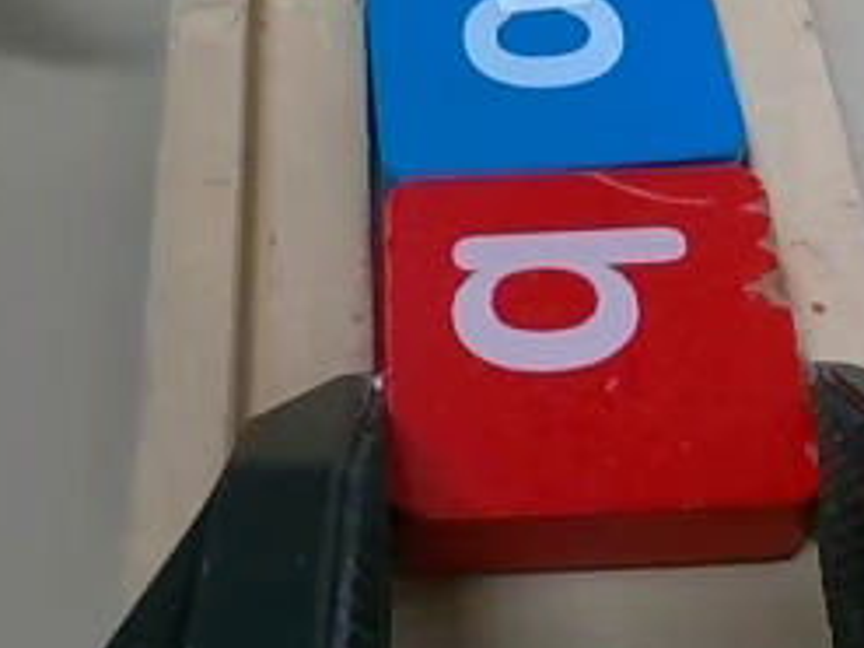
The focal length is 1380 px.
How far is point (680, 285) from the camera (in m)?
0.103
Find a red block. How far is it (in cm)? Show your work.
Location: (589, 327)
Endpoints: (390, 382), (799, 360)
Size in pixels = √((799 − 390)² + (382 − 360)²) = 410 px
Physical size ≈ 2.9 cm
Depth = focal length × physical size ÷ size in pixels = 1380 × 2.9 ÷ 410 = 9.8 cm
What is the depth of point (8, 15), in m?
0.140
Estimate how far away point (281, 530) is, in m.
0.075
